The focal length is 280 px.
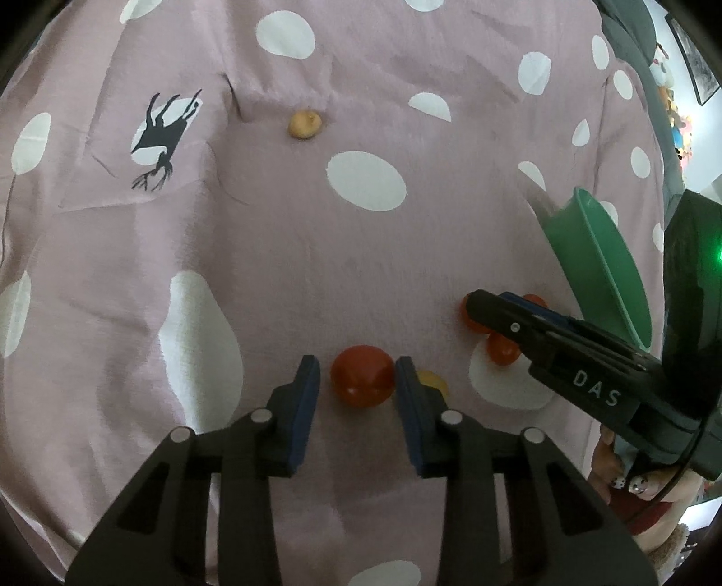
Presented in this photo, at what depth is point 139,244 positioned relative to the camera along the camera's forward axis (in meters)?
0.124

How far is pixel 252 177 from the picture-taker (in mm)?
172

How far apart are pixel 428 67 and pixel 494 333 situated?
0.999 ft

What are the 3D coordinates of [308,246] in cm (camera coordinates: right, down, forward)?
(-3.2, -3.0, 16.6)

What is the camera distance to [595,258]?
0.555ft

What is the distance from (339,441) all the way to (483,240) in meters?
0.200

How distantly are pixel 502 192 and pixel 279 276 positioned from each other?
23.1cm

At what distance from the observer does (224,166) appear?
6.26 inches

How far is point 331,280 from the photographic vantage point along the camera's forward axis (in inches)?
6.38

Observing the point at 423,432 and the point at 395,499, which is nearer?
the point at 423,432

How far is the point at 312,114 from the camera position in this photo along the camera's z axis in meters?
0.192

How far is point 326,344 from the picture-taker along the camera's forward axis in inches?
5.72

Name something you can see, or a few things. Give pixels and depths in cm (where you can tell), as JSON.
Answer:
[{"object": "small yellow fruit", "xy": [434, 381]}, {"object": "red tomato", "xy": [362, 377], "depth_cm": 11.6}]

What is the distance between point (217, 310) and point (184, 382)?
0.041 meters

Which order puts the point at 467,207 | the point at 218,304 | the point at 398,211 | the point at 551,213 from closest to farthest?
the point at 218,304 → the point at 398,211 → the point at 467,207 → the point at 551,213

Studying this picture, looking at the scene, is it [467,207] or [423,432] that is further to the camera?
[467,207]

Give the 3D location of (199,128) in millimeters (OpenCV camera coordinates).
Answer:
(-108, -111, 136)

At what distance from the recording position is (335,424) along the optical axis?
126 millimetres
